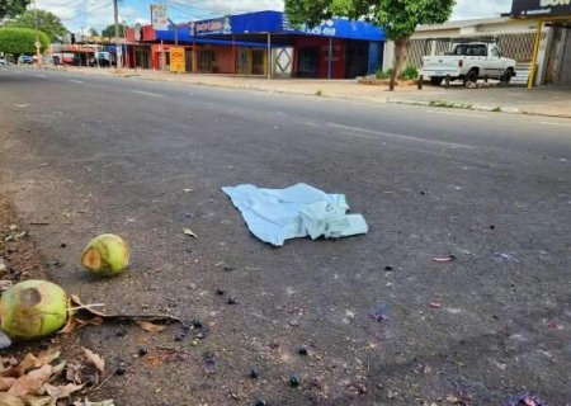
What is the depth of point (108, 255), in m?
2.988
